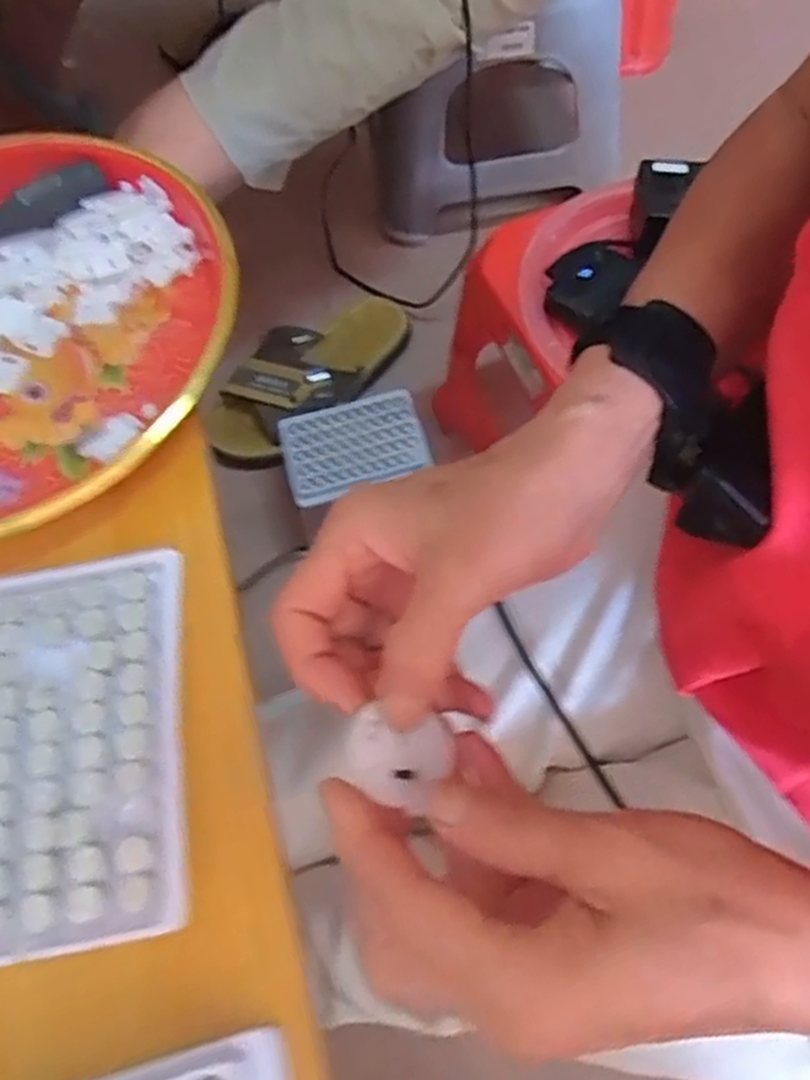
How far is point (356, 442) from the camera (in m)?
0.807
